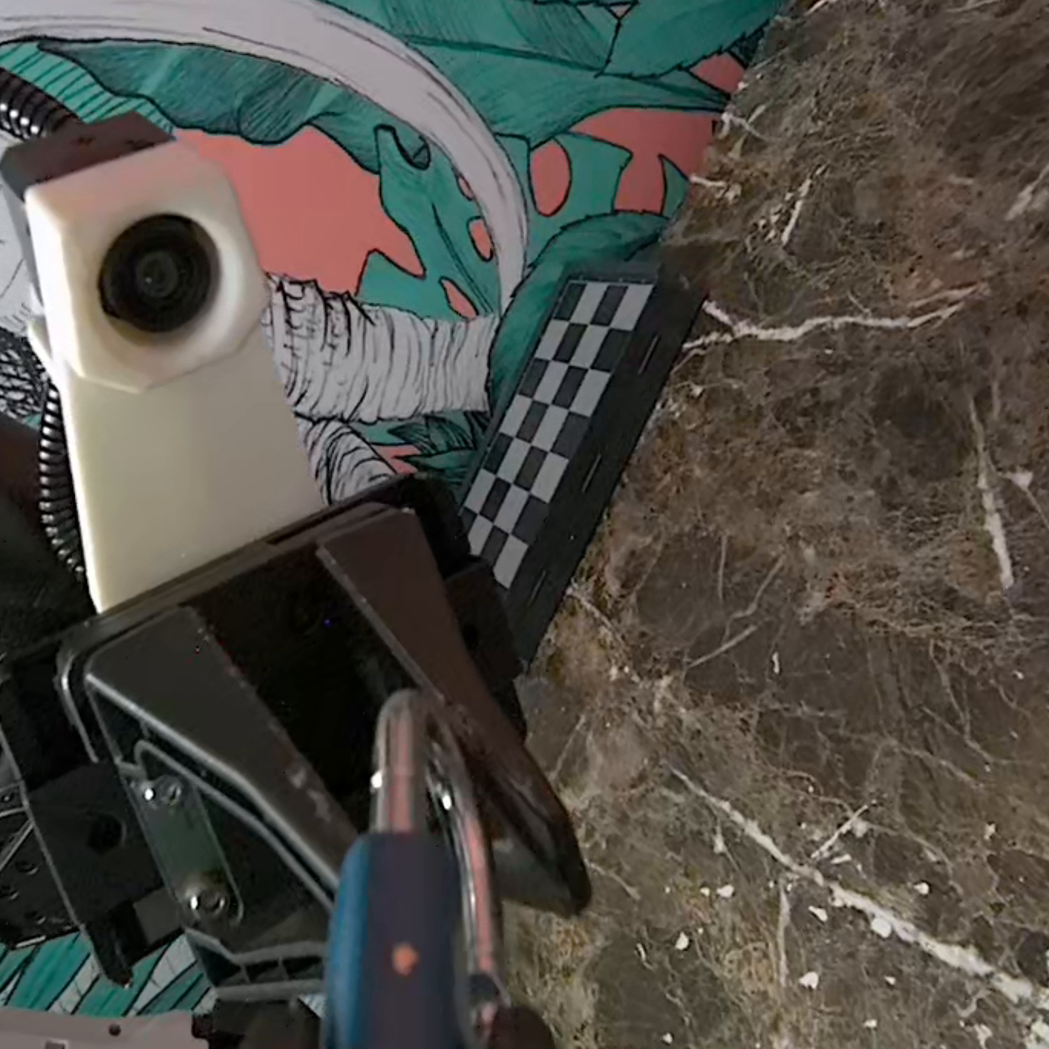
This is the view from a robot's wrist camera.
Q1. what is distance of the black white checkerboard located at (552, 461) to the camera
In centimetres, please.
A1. 64.6

